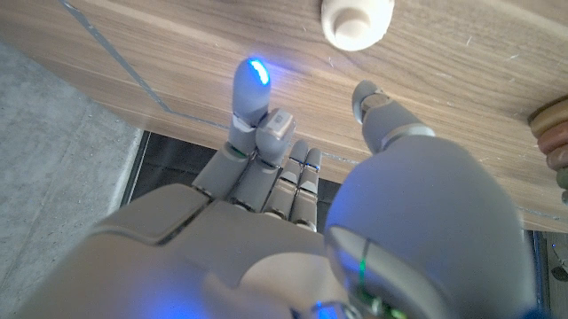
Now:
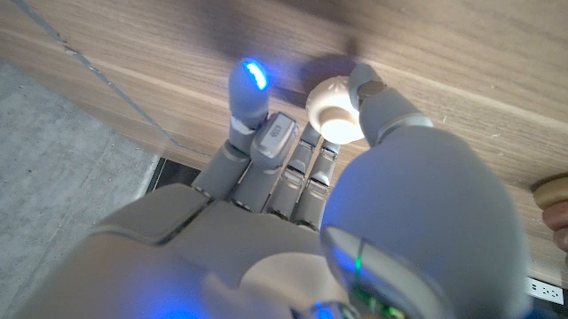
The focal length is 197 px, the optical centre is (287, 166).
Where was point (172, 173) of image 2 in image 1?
[159, 147]
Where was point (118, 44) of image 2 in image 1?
out of view
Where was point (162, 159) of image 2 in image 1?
[147, 133]
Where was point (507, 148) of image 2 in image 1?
[519, 72]
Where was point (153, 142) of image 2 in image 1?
[137, 110]
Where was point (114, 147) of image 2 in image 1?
[92, 118]
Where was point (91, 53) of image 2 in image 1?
out of view
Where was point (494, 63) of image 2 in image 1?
out of view
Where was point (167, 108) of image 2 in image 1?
[160, 59]
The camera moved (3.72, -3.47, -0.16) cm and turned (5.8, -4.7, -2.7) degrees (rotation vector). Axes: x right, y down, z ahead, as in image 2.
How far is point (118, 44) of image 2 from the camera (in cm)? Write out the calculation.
Same point in image 1: out of view, so can't triangulate
Depth ≈ 19.1 cm
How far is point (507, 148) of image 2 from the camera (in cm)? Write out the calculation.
Same point in image 1: (519, 72)
Lens distortion: small, but non-square pixels can throw off triangulation
Depth ≈ 16.0 cm
